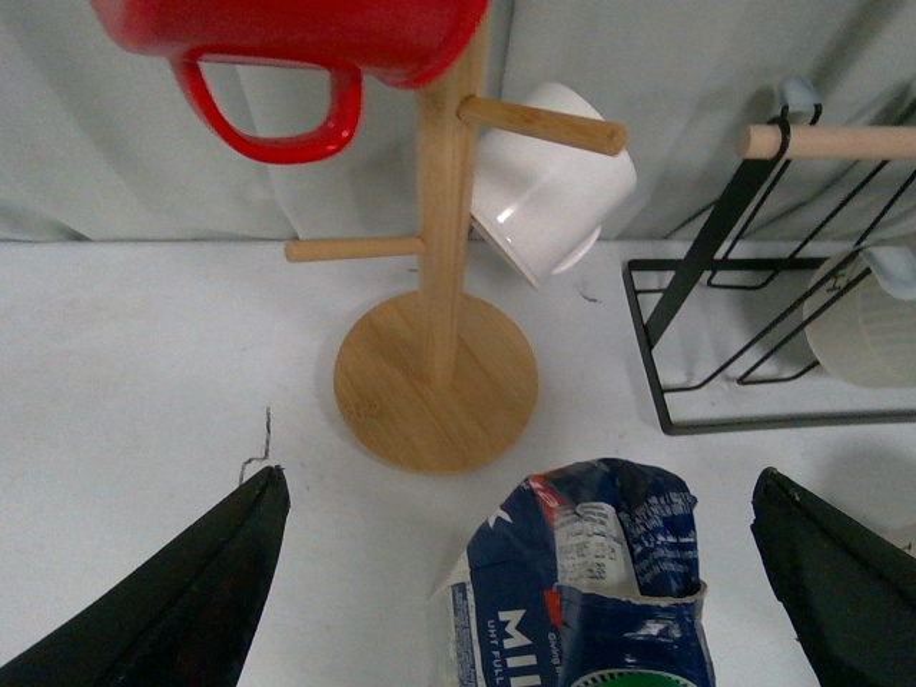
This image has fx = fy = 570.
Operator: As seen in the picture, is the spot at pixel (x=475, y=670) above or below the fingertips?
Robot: Below.
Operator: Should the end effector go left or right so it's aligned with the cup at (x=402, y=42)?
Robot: Left.
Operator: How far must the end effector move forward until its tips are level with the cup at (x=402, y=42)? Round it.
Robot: 6 centimeters.
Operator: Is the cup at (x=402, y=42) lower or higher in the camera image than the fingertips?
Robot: Higher.
